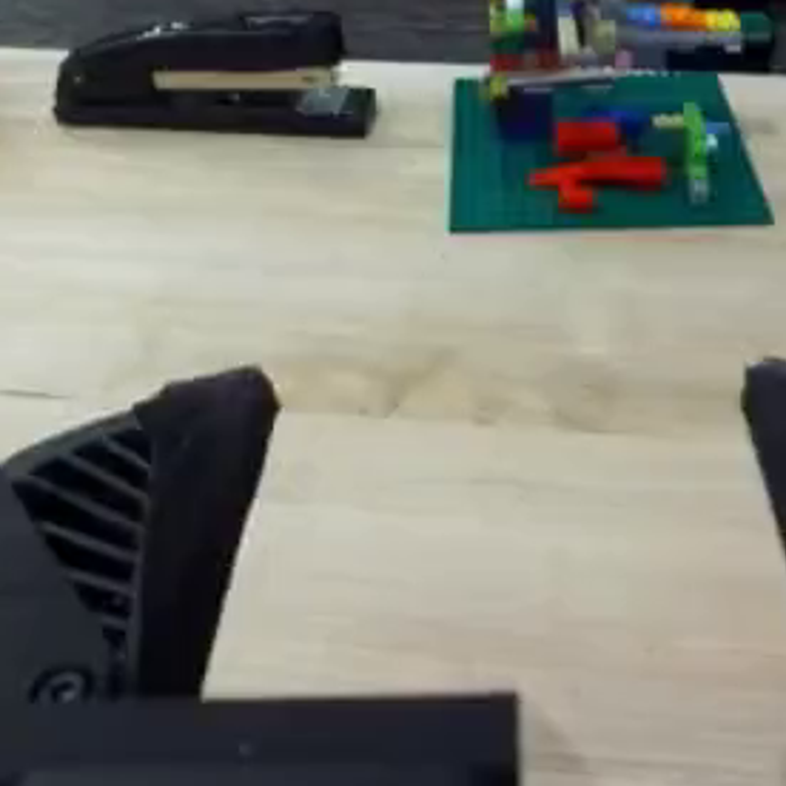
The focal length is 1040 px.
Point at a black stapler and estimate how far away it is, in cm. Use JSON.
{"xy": [234, 72], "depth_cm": 58.1}
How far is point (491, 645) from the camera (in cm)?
33.5
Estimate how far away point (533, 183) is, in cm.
53.5
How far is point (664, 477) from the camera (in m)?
0.39
